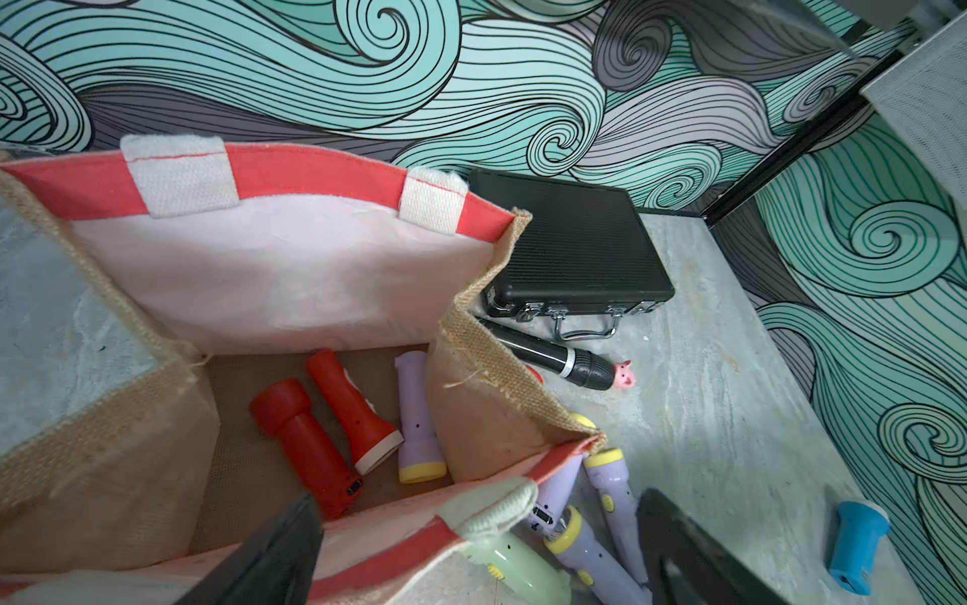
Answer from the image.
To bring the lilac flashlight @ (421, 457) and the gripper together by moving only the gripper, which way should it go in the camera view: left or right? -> left
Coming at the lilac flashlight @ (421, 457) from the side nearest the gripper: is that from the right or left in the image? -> right
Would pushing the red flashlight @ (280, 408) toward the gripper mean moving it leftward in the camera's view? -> no
